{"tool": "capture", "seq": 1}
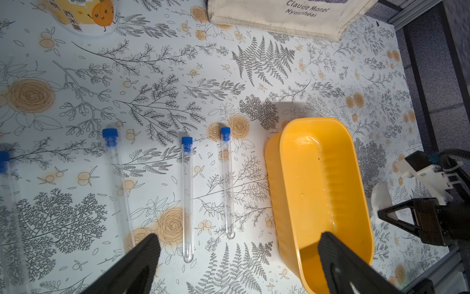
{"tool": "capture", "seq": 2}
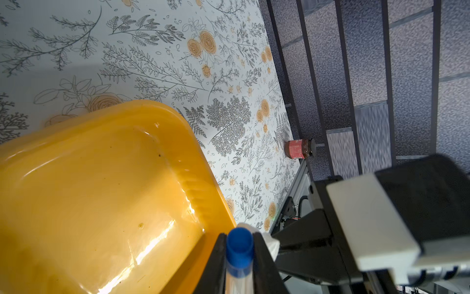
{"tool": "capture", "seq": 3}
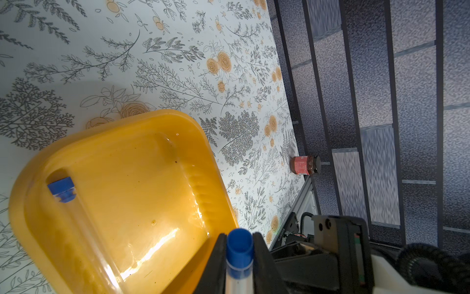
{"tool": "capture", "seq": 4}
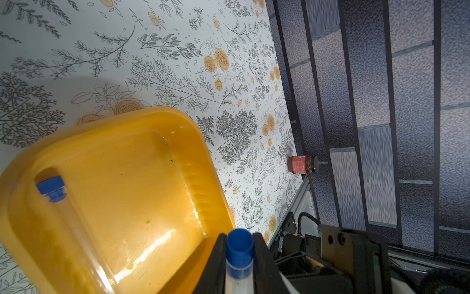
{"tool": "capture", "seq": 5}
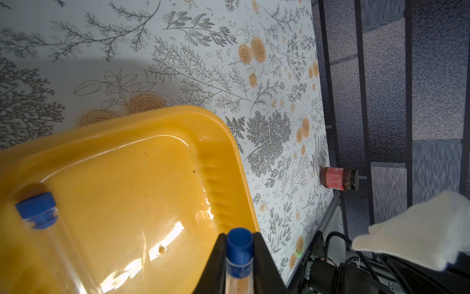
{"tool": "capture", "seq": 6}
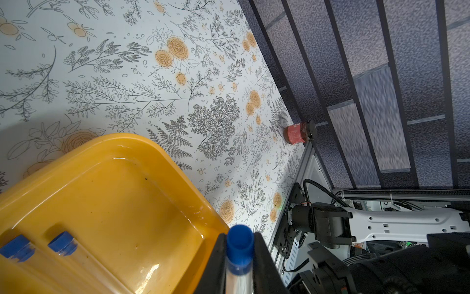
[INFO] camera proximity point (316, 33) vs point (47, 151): Point (47, 151).
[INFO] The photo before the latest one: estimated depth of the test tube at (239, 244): 0.082 m.
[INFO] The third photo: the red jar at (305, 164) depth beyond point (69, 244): 0.356 m.
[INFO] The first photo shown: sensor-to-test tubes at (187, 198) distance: 0.235 m.
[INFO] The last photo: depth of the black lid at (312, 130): 0.471 m.
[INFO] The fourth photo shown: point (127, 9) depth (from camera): 0.215 m.
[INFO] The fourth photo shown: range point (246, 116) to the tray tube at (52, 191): 0.332 m.
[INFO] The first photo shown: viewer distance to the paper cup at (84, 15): 0.195 m.
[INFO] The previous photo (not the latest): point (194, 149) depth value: 0.191 m.
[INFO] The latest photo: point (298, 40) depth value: 0.493 m.
